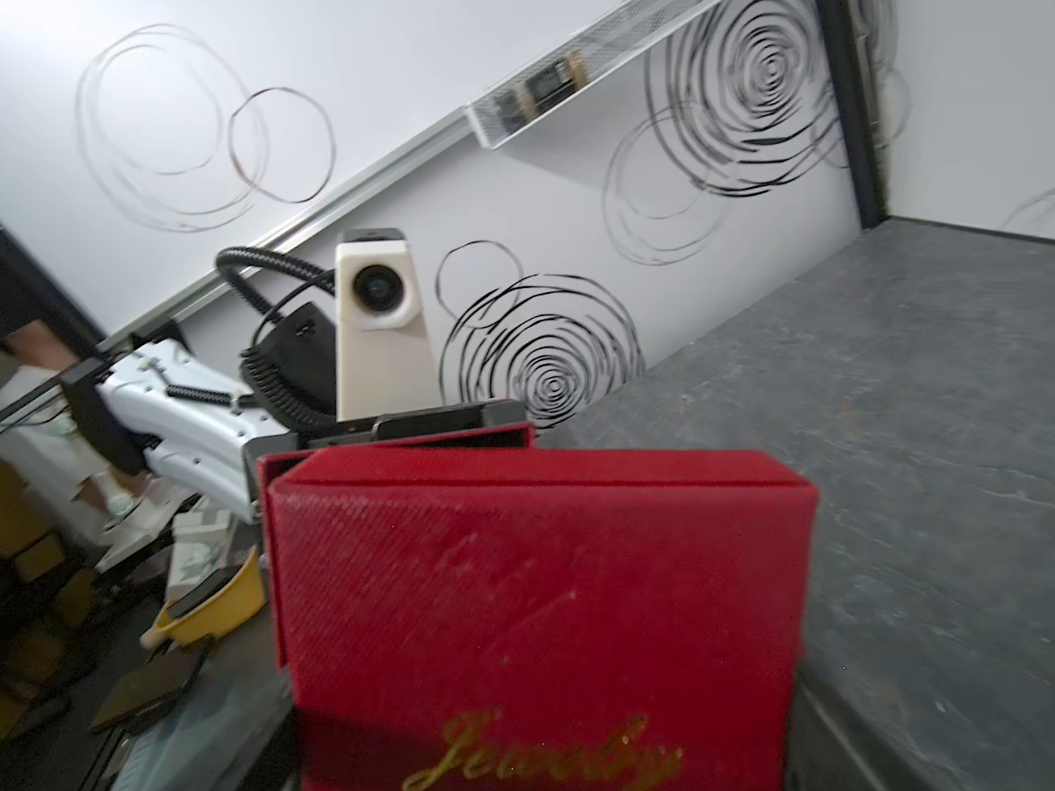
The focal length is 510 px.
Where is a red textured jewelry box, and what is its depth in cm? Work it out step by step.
Location: (538, 613)
Opposite edges: (282, 646), (798, 653)
Size in the image = √((798 − 282)² + (653 − 646)²) = 516 px
Physical size ≈ 8.0 cm
Depth = focal length × physical size ÷ size in the image = 510 × 8.0 ÷ 516 = 7.9 cm
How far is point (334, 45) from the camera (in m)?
0.585
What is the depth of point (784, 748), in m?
0.082
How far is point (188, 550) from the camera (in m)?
0.775
